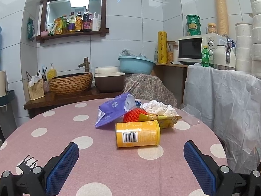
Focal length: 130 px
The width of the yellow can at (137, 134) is six centimetres.
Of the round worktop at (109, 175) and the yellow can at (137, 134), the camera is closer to the round worktop.
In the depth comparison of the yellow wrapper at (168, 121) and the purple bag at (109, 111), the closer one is the yellow wrapper.
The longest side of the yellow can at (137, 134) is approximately eleven centimetres.
